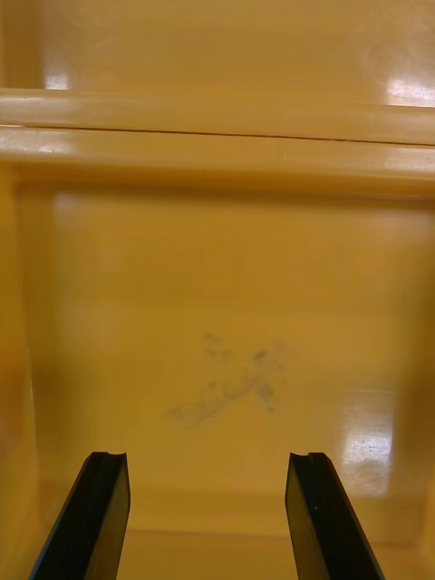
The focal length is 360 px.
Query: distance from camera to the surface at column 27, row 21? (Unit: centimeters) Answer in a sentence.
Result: I'd say 20.2 centimeters.
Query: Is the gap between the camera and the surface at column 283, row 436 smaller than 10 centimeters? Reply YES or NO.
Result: NO
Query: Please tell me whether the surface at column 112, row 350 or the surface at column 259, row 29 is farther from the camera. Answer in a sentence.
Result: It would be the surface at column 112, row 350.
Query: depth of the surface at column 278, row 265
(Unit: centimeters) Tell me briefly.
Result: 23.3 centimeters.
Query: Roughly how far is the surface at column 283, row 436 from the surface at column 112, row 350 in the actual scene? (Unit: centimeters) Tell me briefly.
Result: Straight line: 13.8 centimeters.
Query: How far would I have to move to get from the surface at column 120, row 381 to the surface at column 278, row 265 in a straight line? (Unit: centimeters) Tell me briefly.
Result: About 13.6 centimeters, straight-line.
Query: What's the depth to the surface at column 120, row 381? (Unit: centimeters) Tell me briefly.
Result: 25.2 centimeters from the camera.
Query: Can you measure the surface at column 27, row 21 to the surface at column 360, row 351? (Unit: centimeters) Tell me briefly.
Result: About 28.8 centimeters.
